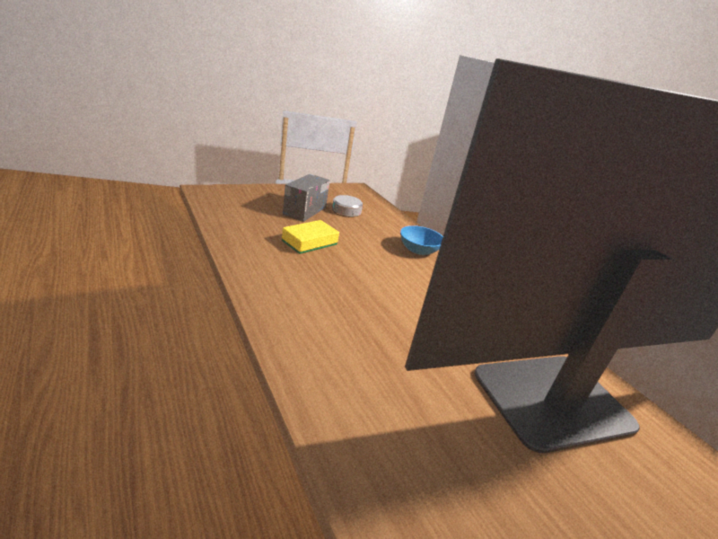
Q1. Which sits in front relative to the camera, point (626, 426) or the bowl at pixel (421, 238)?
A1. Point (626, 426).

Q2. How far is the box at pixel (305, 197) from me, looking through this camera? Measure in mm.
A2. 1078 mm.

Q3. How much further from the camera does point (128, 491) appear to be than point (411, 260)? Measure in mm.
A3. 261 mm.

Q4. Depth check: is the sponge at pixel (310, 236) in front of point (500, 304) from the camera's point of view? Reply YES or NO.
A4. NO.

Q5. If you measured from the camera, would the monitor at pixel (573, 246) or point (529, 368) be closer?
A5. The monitor at pixel (573, 246).

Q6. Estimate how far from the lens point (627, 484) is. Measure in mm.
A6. 568 mm.

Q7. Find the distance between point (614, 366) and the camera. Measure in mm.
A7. 1066 mm.

